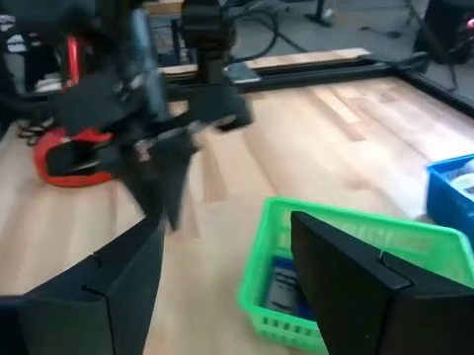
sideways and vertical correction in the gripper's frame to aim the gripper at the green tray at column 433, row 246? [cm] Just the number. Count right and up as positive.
(+16.9, -8.6)

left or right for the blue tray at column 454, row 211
right

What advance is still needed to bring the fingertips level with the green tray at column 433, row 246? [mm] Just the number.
120

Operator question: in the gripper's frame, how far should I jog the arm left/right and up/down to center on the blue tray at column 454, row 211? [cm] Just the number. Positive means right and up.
(+22.0, -7.9)

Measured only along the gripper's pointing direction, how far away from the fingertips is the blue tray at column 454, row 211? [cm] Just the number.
16.7

